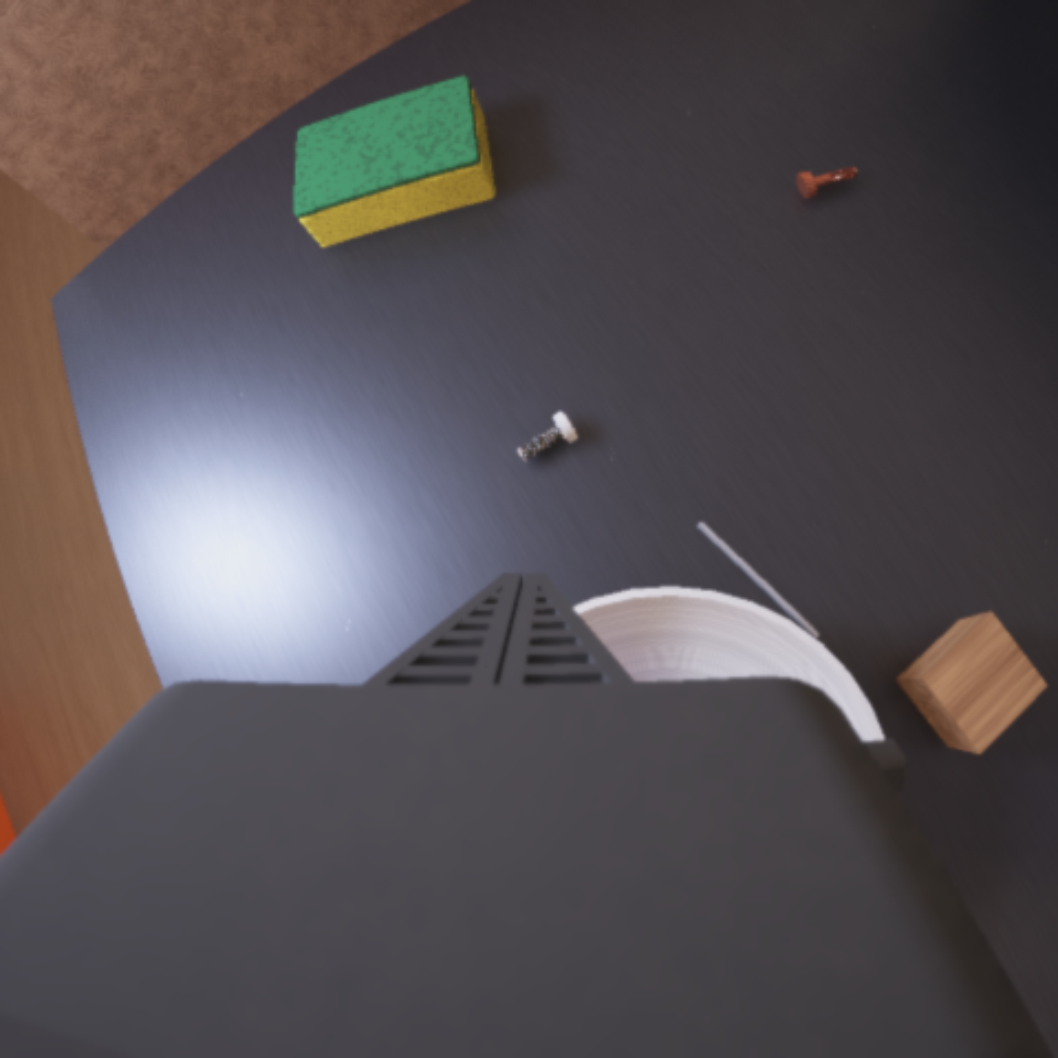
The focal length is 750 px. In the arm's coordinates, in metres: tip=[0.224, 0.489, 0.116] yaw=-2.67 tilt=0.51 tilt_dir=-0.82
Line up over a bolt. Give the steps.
Bolt: pixel (549, 437)
Going straight down, the gripper lands at: (611, 647)
Offset right in the image ~ -0.027 m
Offset up in the image ~ 0.103 m
Image right, in the arm's axes = (cos(yaw), sin(yaw)) = (cos(-2.67), sin(-2.67)) = (-0.891, -0.454)
Image up, in the arm's axes = (-sin(yaw), cos(yaw)) = (0.454, -0.891)
Move = offset right * image right + offset up * image up = -0.027 * (-0.891, -0.454) + 0.103 * (0.454, -0.891) = (0.071, -0.080) m
Target = tip + move = (0.224, 0.489) + (0.071, -0.080) = (0.295, 0.409) m
Length of the move = sqrt(0.071**2 + (-0.080)**2) = 0.107 m
Lined up already (within 0.02 m)? 0.107 >= 0.02, so no
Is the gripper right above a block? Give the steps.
Block: pixel (973, 682)
Going straight down, the gripper lands at: (611, 647)
Offset right in the image ~ 0.151 m
Offset up in the image ~ -0.024 m
Image right, in the arm's axes = (cos(yaw), sin(yaw)) = (cos(-2.67), sin(-2.67)) = (-0.891, -0.454)
Image up, in the arm's axes = (-sin(yaw), cos(yaw)) = (0.454, -0.891)
Move = offset right * image right + offset up * image up = 0.151 * (-0.891, -0.454) + (-0.024) * (0.454, -0.891) = (-0.145, -0.047) m
Target = tip + move = (0.224, 0.489) + (-0.145, -0.047) = (0.079, 0.442) m
Length of the move = sqrt((-0.145)**2 + (-0.047)**2) = 0.152 m
Lined up (within 0.02 m)? 0.152 >= 0.02, so no
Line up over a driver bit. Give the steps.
Driver bit: pixel (759, 580)
Going straight down, the gripper lands at: (611, 647)
Offset right in the image ~ 0.067 m
Offset up in the image ~ 0.029 m
Image right, in the arm's axes = (cos(yaw), sin(yaw)) = (cos(-2.67), sin(-2.67)) = (-0.891, -0.454)
Image up, in the arm's axes = (-sin(yaw), cos(yaw)) = (0.454, -0.891)
Move = offset right * image right + offset up * image up = 0.067 * (-0.891, -0.454) + 0.029 * (0.454, -0.891) = (-0.047, -0.056) m
Target = tip + move = (0.224, 0.489) + (-0.047, -0.056) = (0.177, 0.433) m
Length of the move = sqrt((-0.047)**2 + (-0.056)**2) = 0.073 m
Lined up already (within 0.02 m)? 0.073 >= 0.02, so no
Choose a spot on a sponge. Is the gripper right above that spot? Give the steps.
Sponge: pixel (393, 162)
Going straight down, the gripper lands at: (611, 647)
Offset right in the image ~ -0.107 m
Offset up in the image ~ 0.266 m
Image right, in the arm's axes = (cos(yaw), sin(yaw)) = (cos(-2.67), sin(-2.67)) = (-0.891, -0.454)
Image up, in the arm's axes = (-sin(yaw), cos(yaw)) = (0.454, -0.891)
Move = offset right * image right + offset up * image up = -0.107 * (-0.891, -0.454) + 0.266 * (0.454, -0.891) = (0.216, -0.188) m
Target = tip + move = (0.224, 0.489) + (0.216, -0.188) = (0.440, 0.301) m
Length of the move = sqrt(0.216**2 + (-0.188)**2) = 0.286 m
Lined up (within 0.02 m)? 0.286 >= 0.02, so no
